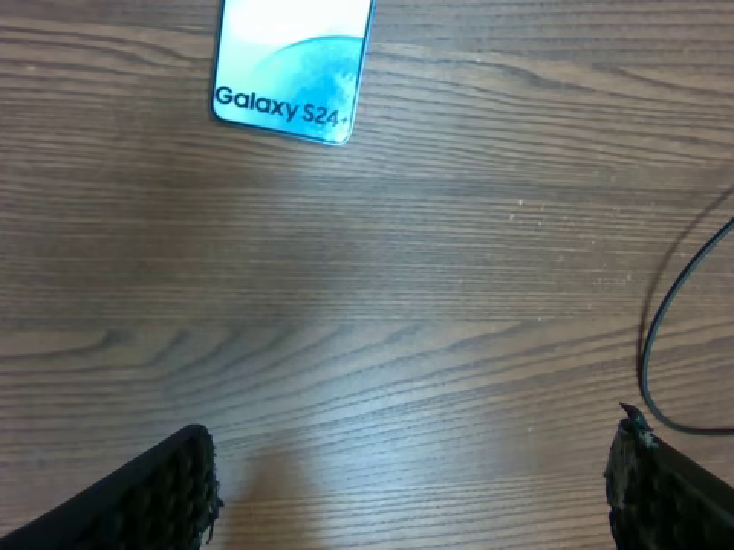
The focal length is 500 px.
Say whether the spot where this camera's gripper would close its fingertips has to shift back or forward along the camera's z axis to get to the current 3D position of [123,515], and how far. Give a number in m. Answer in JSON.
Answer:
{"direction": "back", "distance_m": 0.028}

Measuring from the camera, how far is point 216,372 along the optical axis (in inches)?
12.12

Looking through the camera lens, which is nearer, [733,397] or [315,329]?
[315,329]

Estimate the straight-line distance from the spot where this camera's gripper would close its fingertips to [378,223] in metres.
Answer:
0.21

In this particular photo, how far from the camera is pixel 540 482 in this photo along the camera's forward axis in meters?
0.36

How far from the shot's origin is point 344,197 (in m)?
0.29

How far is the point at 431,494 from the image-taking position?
35.2cm

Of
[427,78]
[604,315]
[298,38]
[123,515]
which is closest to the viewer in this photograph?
[123,515]

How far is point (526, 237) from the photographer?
1.027ft

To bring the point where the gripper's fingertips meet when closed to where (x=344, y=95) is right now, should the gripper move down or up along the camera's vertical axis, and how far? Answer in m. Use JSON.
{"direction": "up", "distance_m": 0.131}

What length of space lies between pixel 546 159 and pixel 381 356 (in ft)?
0.53

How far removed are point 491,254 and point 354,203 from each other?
93mm

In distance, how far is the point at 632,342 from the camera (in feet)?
1.13

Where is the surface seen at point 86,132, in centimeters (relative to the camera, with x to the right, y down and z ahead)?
(-14.5, -7.4, 26.6)

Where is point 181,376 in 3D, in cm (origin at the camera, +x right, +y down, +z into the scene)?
(-11.1, 6.1, 30.6)

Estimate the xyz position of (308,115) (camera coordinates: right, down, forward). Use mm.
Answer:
(-31, -86, 269)

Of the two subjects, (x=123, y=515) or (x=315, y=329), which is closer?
(x=123, y=515)

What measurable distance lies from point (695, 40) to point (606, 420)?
0.865 ft

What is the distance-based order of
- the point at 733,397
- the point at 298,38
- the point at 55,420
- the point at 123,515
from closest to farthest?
the point at 123,515
the point at 298,38
the point at 55,420
the point at 733,397

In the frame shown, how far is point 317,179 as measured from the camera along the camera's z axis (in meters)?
0.29

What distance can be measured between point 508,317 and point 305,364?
136 millimetres

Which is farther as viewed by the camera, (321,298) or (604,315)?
(604,315)

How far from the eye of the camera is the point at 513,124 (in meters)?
0.29

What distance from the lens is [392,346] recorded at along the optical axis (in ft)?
1.05

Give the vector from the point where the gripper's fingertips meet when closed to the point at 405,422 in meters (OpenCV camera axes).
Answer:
(0.022, 0.066, 0.240)

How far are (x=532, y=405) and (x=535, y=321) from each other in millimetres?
63

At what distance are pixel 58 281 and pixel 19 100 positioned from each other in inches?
3.74
